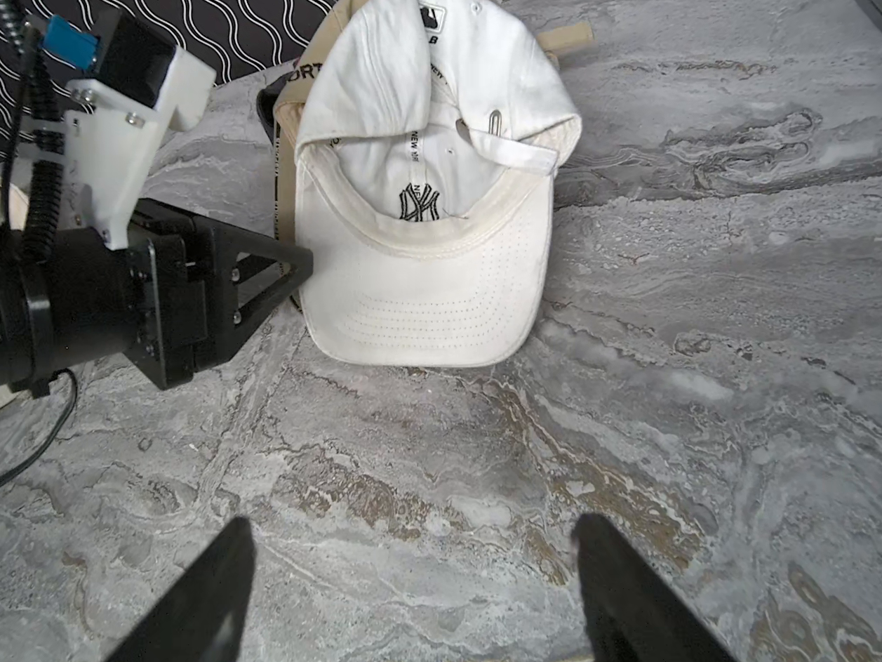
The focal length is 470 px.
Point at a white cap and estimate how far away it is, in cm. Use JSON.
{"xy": [438, 121], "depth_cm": 35.7}
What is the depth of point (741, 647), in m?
0.236
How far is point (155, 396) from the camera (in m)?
0.436
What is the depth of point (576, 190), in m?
0.398
